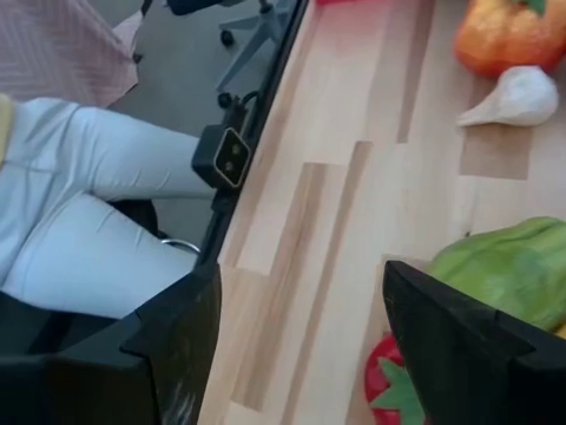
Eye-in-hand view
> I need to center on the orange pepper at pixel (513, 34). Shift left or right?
Right.
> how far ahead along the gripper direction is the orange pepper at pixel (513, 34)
0.205 m.
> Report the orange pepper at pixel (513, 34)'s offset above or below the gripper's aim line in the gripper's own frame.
Up: 0.081 m.
